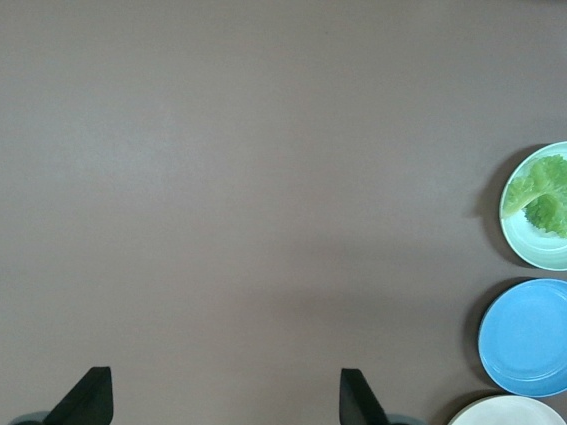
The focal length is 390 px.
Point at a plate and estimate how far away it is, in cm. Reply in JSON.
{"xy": [523, 327], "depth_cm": 63.3}
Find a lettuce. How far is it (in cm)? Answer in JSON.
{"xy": [539, 192], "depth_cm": 58.2}
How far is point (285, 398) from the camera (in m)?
0.66
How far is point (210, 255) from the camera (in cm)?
62.6
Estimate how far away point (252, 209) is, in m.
0.62
